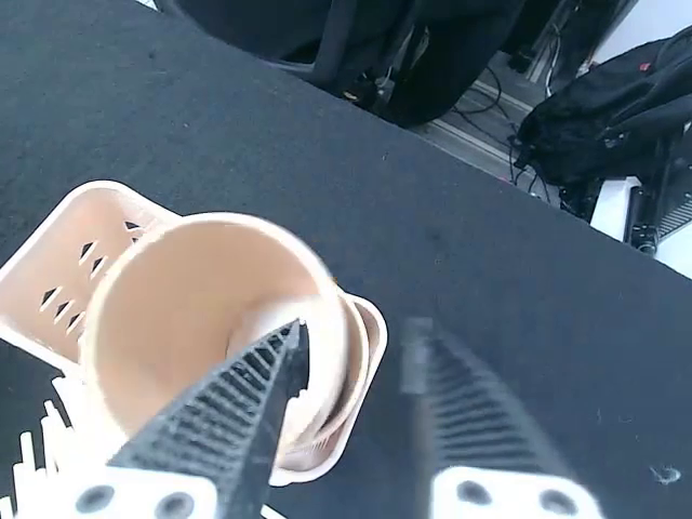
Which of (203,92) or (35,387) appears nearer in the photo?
(35,387)

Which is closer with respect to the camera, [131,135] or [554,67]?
[131,135]

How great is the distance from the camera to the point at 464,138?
1.484 meters

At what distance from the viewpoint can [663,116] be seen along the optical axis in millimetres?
1083

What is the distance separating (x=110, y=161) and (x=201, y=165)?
2.74 inches

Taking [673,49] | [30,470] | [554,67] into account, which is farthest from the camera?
[554,67]

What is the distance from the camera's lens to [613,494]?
329mm

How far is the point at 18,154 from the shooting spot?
384 millimetres

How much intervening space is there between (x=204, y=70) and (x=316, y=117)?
10.8cm

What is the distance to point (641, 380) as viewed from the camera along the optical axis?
14.31 inches

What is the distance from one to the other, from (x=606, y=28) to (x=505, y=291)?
1.442m

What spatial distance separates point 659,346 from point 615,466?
10.1cm

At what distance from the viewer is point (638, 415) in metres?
0.352

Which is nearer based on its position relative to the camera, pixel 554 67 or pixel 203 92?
pixel 203 92

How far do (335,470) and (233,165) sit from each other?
9.54 inches

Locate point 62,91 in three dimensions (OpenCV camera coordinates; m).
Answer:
(-0.232, -0.135, 0.412)

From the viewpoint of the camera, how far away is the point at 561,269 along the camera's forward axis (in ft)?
1.295

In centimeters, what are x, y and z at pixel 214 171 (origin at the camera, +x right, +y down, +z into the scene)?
(-10.1, -6.5, 39.7)

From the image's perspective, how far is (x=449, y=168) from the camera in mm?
424

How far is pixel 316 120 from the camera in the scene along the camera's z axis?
1.409 ft

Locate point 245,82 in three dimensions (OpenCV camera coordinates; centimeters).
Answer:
(-8.3, -15.1, 43.7)

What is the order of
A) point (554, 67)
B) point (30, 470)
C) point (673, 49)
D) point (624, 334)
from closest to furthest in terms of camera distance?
1. point (30, 470)
2. point (624, 334)
3. point (673, 49)
4. point (554, 67)

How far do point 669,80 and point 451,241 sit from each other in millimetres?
987
